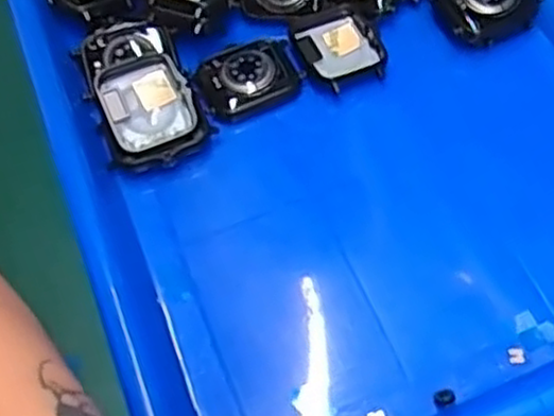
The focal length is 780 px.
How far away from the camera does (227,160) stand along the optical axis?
34.9 centimetres

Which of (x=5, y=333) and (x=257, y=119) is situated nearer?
(x=5, y=333)

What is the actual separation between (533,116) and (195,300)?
176mm

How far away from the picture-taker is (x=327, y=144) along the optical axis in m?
0.347

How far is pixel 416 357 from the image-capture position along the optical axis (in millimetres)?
293

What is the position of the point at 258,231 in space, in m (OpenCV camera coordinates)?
(-0.008, 0.010, 0.328)

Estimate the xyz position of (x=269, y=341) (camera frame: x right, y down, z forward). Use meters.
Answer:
(-0.003, 0.051, 0.303)

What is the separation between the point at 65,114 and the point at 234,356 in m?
0.140

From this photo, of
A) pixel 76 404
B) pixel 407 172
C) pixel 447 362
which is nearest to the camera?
pixel 76 404

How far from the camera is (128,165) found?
0.337 m

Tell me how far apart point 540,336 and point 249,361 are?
4.31 inches

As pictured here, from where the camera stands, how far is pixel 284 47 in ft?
1.211

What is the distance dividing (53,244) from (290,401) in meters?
0.328

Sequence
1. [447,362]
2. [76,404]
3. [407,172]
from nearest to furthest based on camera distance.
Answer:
[76,404] → [447,362] → [407,172]

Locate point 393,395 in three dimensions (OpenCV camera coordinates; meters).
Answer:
(0.042, 0.068, 0.286)

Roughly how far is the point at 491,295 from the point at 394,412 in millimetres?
62

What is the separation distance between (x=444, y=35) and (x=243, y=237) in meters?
0.137

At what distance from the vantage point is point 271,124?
355 millimetres

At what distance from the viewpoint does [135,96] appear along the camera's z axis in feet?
1.148

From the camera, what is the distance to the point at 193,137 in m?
0.337

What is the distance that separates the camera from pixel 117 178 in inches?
13.26

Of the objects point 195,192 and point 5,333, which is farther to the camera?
point 195,192

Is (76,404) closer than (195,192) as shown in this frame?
Yes
